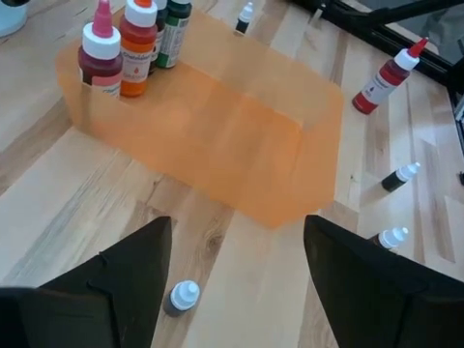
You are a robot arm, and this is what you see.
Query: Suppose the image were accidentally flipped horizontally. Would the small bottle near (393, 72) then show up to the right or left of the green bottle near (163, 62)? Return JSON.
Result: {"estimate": "left"}
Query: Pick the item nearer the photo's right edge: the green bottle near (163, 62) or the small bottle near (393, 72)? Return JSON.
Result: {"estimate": "the small bottle"}
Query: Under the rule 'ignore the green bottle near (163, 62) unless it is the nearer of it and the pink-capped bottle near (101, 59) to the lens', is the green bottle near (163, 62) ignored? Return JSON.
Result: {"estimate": "yes"}
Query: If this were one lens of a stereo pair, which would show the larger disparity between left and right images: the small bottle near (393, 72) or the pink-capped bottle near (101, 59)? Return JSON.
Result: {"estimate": "the pink-capped bottle"}
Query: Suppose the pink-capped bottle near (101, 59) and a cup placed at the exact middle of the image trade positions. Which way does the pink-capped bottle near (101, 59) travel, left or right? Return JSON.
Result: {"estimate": "right"}
